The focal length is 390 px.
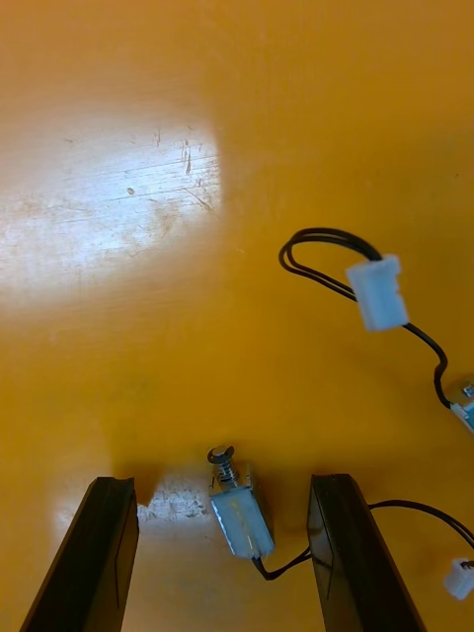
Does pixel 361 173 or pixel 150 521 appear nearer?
pixel 361 173

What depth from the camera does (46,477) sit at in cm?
10.9

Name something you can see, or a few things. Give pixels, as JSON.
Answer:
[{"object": "black cable", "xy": [346, 238]}]

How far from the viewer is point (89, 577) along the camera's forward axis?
0.230ft

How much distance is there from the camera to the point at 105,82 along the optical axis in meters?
0.088

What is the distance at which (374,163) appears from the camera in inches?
3.40

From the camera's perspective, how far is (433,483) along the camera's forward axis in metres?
0.100

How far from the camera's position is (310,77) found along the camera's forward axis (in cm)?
8.4

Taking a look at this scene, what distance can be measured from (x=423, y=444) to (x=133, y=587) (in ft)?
0.305

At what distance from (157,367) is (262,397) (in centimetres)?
2.8

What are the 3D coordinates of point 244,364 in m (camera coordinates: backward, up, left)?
(-0.098, -0.015, -0.004)

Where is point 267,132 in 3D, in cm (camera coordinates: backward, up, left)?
(-8.7, 3.9, -0.9)

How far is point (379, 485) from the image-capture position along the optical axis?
10.1cm

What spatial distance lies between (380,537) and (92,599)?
56mm

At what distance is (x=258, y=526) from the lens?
0.095 m

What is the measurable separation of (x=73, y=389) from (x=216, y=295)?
0.046 m
